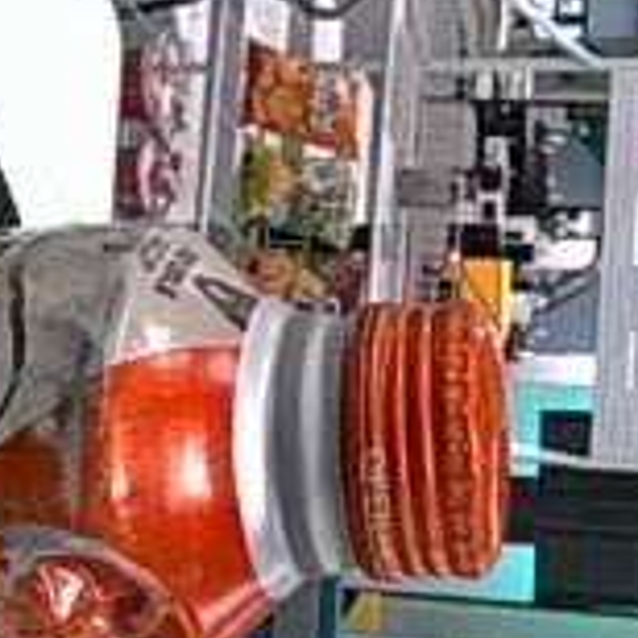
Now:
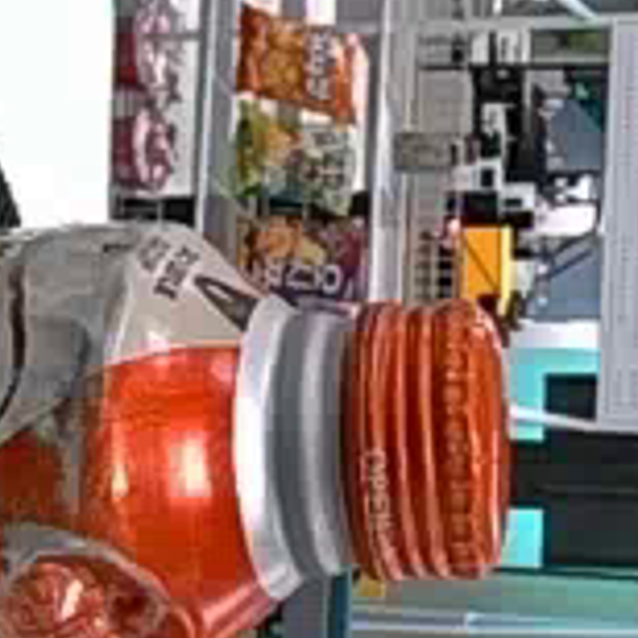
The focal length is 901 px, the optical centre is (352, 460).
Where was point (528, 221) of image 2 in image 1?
[528, 254]
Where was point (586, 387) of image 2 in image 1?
[581, 424]
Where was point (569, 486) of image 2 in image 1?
[563, 523]
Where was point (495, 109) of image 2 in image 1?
[497, 143]
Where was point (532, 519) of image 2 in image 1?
[524, 555]
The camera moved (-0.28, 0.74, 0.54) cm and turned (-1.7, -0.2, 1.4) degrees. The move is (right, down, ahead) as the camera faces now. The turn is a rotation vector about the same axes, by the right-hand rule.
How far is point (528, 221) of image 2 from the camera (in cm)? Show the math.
In image 1: (528, 254)
Lens distortion: small
Without the rotation = (528, 254) rotated by (1.7, 0.2, -1.4) degrees = (527, 221)
Shift in x = 527 - 528 = -1 px, too small to triangulate
Estimated depth ≈ 904.6 cm
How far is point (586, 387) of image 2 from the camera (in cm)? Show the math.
In image 1: (581, 424)
Lens distortion: small
Without the rotation = (581, 424) rotated by (1.7, 0.2, -1.4) degrees = (583, 392)
Shift in y = 392 - 387 = 5 px, too small to triangulate
Estimated depth ≈ 160.9 cm
